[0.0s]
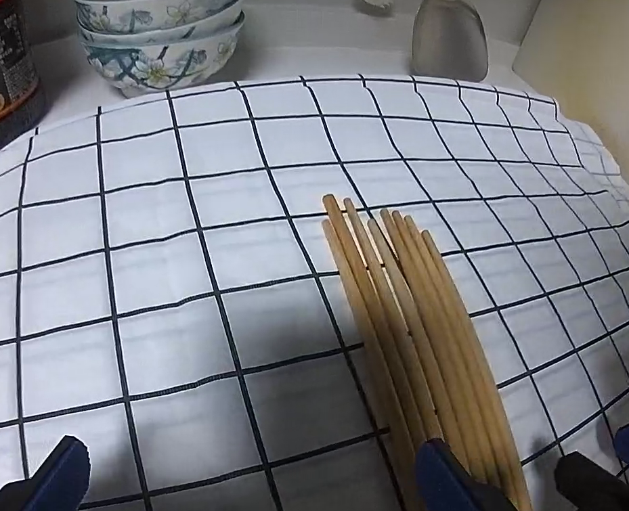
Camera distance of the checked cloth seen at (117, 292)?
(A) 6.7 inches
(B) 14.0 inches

(A) 6.7 inches

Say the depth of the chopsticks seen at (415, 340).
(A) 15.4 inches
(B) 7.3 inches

(B) 7.3 inches

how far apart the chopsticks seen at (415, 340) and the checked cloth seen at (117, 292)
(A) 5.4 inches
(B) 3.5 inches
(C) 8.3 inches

(A) 5.4 inches

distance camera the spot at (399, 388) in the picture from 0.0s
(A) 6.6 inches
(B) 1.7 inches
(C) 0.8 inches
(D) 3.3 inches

(A) 6.6 inches

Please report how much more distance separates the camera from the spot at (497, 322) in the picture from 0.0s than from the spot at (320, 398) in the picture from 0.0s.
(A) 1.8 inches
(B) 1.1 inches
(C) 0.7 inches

(A) 1.8 inches

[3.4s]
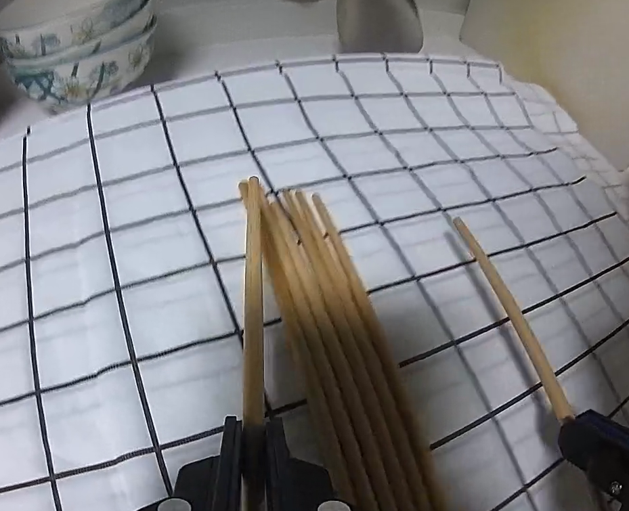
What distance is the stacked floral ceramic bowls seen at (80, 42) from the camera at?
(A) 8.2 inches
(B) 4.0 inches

(A) 8.2 inches

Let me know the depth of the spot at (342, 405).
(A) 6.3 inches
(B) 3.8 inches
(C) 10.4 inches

(A) 6.3 inches

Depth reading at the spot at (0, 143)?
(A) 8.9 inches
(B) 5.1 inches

(A) 8.9 inches

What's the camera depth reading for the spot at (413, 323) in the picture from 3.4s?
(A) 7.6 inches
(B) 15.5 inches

(A) 7.6 inches

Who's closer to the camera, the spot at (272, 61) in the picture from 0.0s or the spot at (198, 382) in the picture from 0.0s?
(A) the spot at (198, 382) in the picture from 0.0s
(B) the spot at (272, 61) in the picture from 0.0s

(A) the spot at (198, 382) in the picture from 0.0s

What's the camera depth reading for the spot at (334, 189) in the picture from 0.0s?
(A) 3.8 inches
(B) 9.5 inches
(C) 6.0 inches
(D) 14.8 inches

(B) 9.5 inches

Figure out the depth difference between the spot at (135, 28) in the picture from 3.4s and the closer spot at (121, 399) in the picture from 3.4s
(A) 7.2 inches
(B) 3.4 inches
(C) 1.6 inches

(B) 3.4 inches

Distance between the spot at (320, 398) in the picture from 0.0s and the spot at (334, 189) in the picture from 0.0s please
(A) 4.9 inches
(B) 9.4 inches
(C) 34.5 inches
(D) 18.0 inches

(A) 4.9 inches

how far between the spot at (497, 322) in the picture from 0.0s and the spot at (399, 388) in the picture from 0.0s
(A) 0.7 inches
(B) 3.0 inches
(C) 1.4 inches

(B) 3.0 inches

